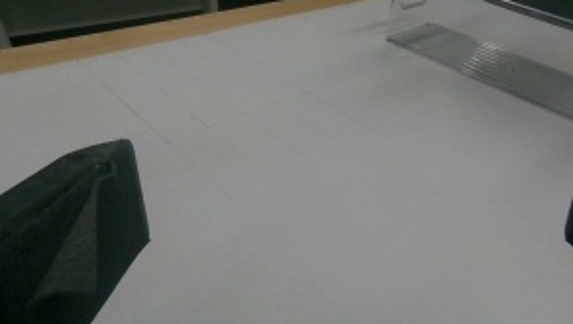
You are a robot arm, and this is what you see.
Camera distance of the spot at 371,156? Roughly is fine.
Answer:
286 millimetres.
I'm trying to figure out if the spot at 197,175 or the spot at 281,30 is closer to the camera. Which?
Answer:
The spot at 197,175.
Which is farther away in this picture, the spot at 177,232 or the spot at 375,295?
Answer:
The spot at 177,232.
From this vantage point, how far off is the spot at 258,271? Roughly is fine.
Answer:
205 millimetres.
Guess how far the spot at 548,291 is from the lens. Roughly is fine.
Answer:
196 millimetres.
